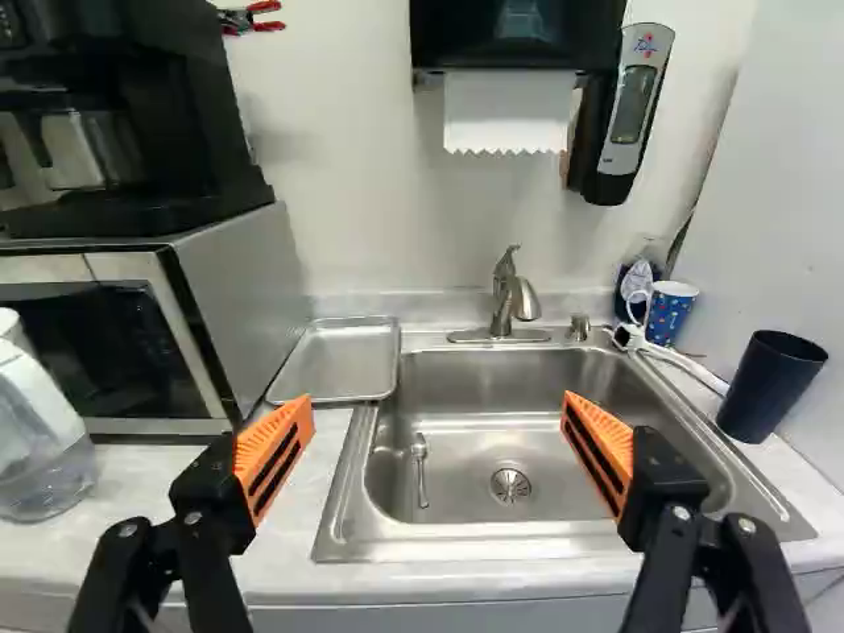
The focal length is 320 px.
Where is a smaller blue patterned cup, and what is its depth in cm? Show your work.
Location: (671, 314)
Opposite edges: (657, 345), (678, 281)
Apparent size = √((678 - 657)² + (345 - 281)²) = 67 px
Actual size ≈ 15.0 cm
Distance = focal length × actual size / apparent size = 320 × 15.0 / 67 = 71.6 cm
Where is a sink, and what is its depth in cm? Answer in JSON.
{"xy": [528, 456], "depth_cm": 73.8}
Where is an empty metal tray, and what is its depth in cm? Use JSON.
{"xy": [338, 359], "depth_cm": 72.0}
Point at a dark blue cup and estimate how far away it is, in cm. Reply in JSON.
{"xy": [772, 384], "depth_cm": 44.3}
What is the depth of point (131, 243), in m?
0.368
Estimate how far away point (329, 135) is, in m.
0.655
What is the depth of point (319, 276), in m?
0.809
